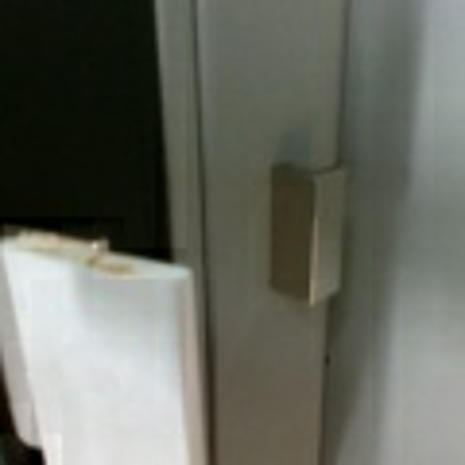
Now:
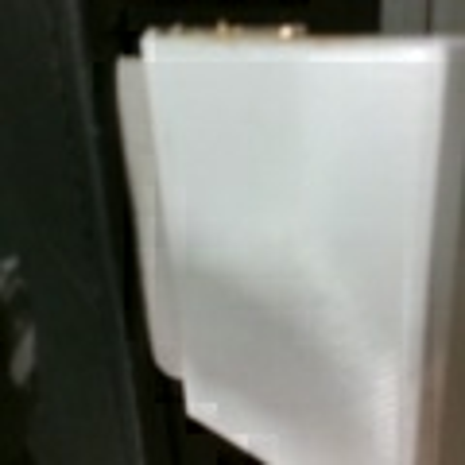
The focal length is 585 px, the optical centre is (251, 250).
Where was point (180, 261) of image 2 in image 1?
[37, 375]
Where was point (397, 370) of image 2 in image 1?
[173, 434]
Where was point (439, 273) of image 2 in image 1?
[189, 381]
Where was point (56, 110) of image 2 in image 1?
out of view
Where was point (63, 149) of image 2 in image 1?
out of view
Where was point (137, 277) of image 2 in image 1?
[1, 379]
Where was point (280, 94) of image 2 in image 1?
[95, 292]
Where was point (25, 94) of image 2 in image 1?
out of view
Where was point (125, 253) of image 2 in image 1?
out of view
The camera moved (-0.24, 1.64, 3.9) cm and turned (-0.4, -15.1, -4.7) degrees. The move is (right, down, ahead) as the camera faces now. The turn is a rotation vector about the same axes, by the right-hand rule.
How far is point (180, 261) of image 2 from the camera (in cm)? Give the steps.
Same point in image 1: (37, 375)
Lens distortion: small
Without the rotation = (37, 375) rotated by (0.4, 15.1, 4.7) degrees = (191, 353)
Parallax in y = 353 - 261 = 92 px
Pixels from centre = 353 - 250 = 103 px
Depth = (focal length · move down - pixels from centre · move ahead) / parallax = (585 · 1.64 - 103 · 3.9) / 92 = (959.4 - 401.7) / 92 = 557.7 / 92 = 6.1 cm
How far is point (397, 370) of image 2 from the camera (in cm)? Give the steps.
Same point in image 1: (173, 434)
Lens distortion: small
Without the rotation = (173, 434) rotated by (0.4, 15.1, 4.7) degrees = (313, 428)
Parallax in x = 313 - 397 = -84 px
Pixels from centre = 313 - 251 = 62 px
Depth = (focal length · move right - pixels from centre · move ahead) / parallax = (585 · (-0.24) - 62 · 3.9) / (-84) = (-140.4 - 241.8) / (-84) = -382.2 / (-84) = 4.5 cm
